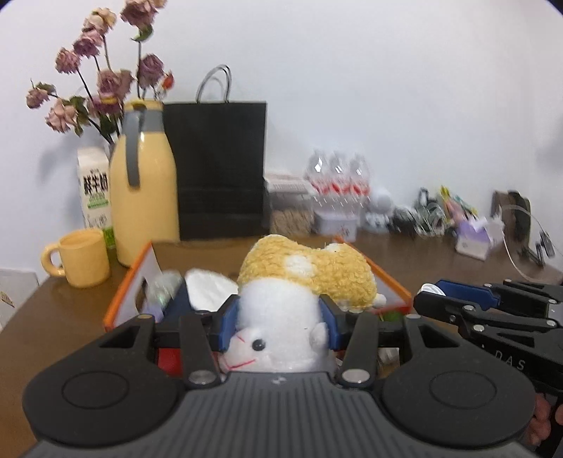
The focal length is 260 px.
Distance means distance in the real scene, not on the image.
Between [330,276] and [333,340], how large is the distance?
4.6 centimetres

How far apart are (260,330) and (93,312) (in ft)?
1.107

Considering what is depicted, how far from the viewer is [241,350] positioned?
104 mm

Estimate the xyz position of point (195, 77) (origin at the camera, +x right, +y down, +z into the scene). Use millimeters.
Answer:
(-221, -416, 577)

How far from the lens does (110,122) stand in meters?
0.471

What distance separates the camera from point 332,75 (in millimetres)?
643

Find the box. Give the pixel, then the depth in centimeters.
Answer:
(121,299), 23.8 centimeters

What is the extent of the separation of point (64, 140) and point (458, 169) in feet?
4.427

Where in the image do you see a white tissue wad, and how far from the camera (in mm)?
(208, 285), 284 mm

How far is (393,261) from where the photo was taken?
21.58 inches

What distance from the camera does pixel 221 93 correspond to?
60.6cm

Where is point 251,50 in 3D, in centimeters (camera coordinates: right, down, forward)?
(-7.5, -49.8, 57.9)

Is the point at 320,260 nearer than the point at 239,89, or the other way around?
the point at 320,260

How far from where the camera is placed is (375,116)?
706 millimetres

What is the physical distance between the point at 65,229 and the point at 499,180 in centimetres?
174.4

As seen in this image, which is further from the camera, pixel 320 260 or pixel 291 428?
pixel 320 260

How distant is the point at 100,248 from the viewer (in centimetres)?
38.3

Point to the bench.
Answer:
[53,314]

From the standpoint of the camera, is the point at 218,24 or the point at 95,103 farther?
the point at 218,24

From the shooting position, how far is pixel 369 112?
27.47 inches
